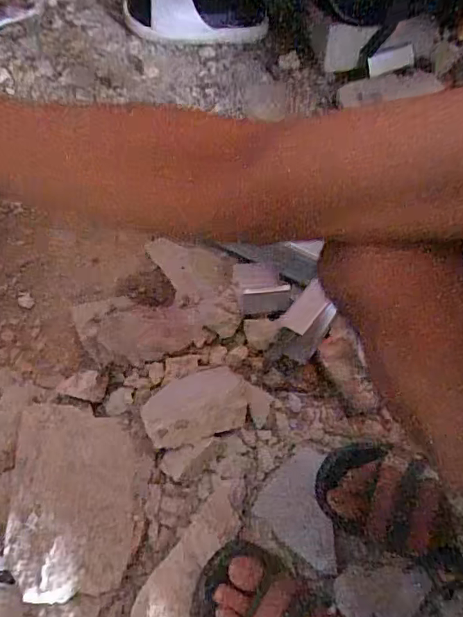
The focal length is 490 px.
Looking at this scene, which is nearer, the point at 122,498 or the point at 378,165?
the point at 122,498

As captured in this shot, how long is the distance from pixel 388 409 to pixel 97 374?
1.209 feet

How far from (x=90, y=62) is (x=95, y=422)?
0.664m

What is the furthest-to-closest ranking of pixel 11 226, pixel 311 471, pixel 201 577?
pixel 11 226 → pixel 311 471 → pixel 201 577

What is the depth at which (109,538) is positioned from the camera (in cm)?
51.8

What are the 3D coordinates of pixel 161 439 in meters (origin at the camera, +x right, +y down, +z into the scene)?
(-0.080, 0.148, 0.561)

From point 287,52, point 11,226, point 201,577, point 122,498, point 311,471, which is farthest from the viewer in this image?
point 287,52

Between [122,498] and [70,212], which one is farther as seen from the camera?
[70,212]

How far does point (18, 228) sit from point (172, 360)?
1.092ft

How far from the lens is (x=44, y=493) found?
1.714 ft

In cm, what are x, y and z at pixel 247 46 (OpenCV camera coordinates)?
(3.0, -49.6, 91.8)

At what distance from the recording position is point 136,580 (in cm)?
54.7

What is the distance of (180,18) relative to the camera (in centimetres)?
87.2

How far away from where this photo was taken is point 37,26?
2.913 feet

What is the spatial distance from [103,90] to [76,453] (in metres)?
0.639

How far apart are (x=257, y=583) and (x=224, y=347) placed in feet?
0.899

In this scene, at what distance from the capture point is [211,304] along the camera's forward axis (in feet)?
2.212

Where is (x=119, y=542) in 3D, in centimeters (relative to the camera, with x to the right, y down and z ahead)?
(-11.7, 24.5, 52.0)

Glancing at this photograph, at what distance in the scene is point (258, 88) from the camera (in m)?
0.915

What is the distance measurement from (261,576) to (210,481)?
0.127m

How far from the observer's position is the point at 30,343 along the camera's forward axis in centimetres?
66.0

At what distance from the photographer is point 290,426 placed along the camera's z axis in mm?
625

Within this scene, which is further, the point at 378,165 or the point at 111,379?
the point at 378,165
